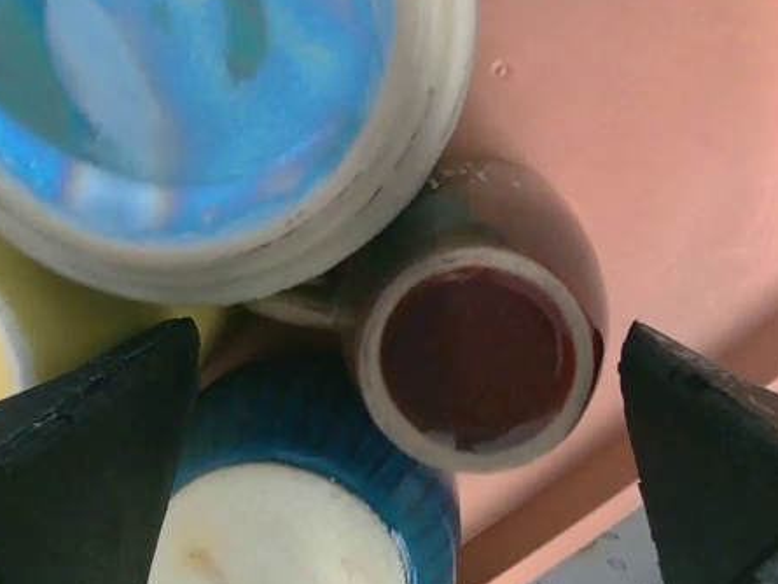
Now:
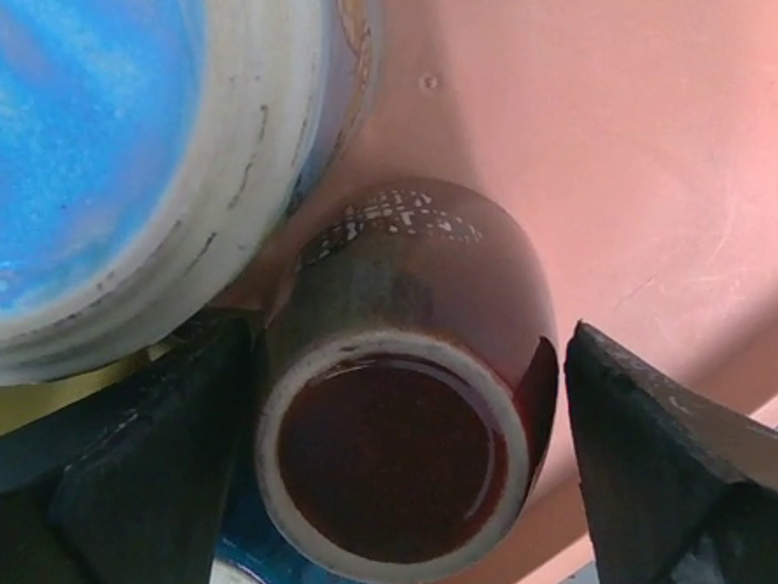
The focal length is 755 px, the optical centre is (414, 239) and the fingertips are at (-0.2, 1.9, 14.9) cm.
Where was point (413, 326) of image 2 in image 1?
[503, 246]
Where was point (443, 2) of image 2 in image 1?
[515, 7]
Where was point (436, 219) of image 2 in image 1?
[507, 178]
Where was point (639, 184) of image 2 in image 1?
[685, 164]
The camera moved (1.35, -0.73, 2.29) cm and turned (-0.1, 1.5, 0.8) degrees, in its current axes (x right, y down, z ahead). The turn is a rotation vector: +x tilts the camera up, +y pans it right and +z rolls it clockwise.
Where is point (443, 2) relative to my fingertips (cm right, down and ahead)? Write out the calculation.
Same point in image 1: (515, 7)
Lens distortion: small
Corrected for the turn = (515, 7) rotated by (0.1, -1.5, -0.8) degrees = (492, 5)
Shift in x = 492 - 443 = 49 px
Pixels from centre = 492 - 414 = 78 px
Depth = (focal length * move right - pixels from centre * move ahead) / shift = (755 * 1.35 - 78 * 2.29) / 49 = (1019.25 - 178.62) / 49 = 840.63 / 49 = 17.2 cm
Right of the camera = (x - centre x) * depth / focal length = (443 - 414) * 17.2 / 755 = 0.7 cm
Down from the camera = (y - centre y) * depth / focal length = (2 - 239) * 17.2 / 755 = -5.4 cm
From the fingertips = (right, down, depth) - fingertips = (0.7, -5.4, 17.2) - (-0.2, 1.9, 14.9) = (0.9, -7.3, 2.3) cm
Would closing now pinch that exact spot? no
